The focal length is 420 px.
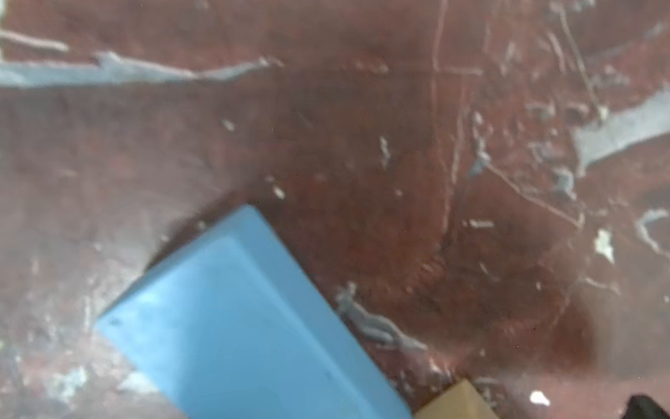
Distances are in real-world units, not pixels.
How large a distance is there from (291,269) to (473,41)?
0.054 m

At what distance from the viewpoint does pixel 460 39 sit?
0.244 feet

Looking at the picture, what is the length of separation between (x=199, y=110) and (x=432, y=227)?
0.050 metres

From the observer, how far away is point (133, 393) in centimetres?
10.7

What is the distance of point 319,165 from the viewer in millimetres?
86

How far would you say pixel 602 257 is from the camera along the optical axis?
0.281 ft

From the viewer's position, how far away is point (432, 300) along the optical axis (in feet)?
0.307

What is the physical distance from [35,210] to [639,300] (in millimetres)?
128

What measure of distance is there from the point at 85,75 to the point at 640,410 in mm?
124

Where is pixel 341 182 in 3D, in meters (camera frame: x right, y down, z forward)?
(0.002, -0.005, 0.087)

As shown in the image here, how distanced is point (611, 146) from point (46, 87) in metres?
0.108

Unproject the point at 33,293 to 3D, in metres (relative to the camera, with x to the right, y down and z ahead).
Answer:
(-0.058, 0.015, 0.101)

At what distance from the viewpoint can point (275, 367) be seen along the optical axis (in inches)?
3.27

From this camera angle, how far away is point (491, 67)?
0.247 feet

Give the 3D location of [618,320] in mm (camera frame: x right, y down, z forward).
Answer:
(67, 25, 90)

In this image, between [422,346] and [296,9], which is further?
[422,346]

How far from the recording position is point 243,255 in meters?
0.077

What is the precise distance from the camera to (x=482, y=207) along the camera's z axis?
0.085 m

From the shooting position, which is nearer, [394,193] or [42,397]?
[394,193]

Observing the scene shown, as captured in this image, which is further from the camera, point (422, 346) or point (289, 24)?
point (422, 346)
